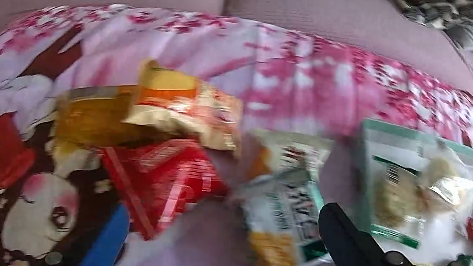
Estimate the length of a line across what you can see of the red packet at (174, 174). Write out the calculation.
True size ~ 6.4 cm
Endpoints: (120, 197), (210, 160)
Size in pixels = sqrt((210 - 120)**2 + (197 - 160)**2) = 97 px
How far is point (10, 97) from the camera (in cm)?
21.4
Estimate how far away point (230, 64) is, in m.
0.267
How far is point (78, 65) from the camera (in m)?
0.248
